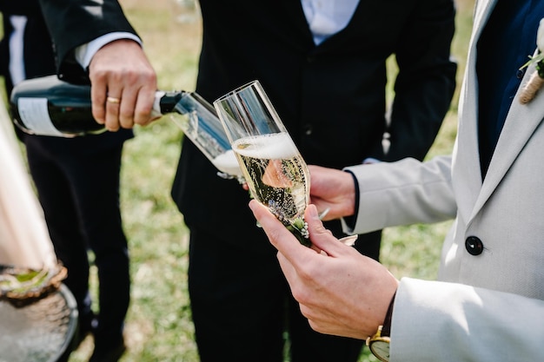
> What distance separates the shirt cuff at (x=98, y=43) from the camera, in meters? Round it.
0.84 m
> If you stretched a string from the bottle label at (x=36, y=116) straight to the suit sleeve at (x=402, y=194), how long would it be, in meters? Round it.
0.45 m
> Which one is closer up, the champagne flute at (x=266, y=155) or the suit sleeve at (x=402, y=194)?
The champagne flute
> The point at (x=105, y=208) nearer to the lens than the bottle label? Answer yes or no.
No
